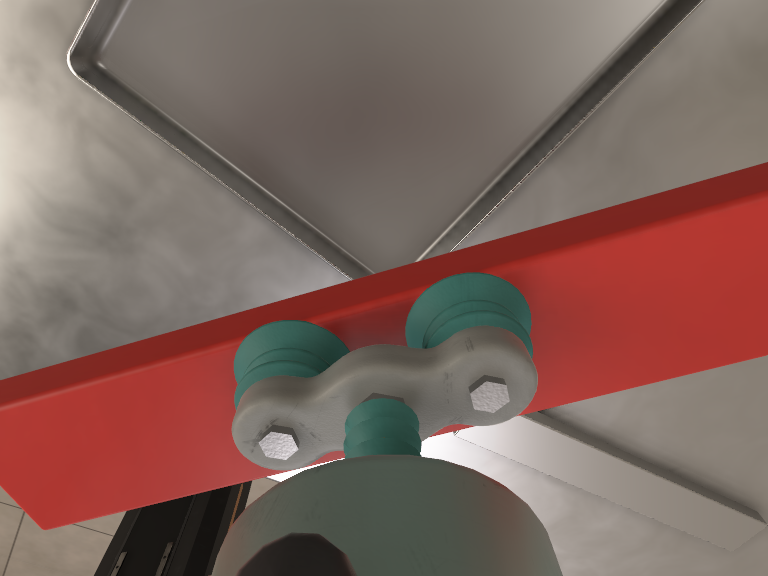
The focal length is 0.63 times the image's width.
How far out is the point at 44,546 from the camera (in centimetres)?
182.6

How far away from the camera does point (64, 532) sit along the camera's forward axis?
179.3 cm

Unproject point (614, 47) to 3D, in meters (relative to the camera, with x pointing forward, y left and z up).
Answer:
(0.314, -0.147, 0.153)

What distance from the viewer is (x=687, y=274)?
0.405 feet

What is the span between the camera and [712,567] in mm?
575

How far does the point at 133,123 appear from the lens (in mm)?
332

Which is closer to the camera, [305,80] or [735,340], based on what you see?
[735,340]

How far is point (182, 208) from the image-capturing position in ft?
1.18

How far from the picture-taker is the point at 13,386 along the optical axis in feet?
0.48

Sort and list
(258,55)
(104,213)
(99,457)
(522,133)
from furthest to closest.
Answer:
(104,213) > (522,133) > (258,55) > (99,457)

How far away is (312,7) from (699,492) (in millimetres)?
553

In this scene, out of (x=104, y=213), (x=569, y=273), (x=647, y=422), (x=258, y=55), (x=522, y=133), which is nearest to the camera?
(x=569, y=273)

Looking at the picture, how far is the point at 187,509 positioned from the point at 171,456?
90.4 centimetres

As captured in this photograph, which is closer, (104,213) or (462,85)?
(462,85)

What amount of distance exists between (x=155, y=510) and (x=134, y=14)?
3.000 feet

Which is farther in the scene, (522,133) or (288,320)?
(522,133)

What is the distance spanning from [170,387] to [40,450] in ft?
0.16

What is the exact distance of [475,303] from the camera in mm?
117

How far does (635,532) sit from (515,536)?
597mm

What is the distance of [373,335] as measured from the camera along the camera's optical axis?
0.13 m

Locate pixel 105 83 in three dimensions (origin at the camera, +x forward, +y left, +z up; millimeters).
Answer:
(306, 173, 127)

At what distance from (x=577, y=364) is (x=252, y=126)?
0.28 meters

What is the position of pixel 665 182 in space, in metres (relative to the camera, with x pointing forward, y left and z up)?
(0.359, -0.205, 0.077)
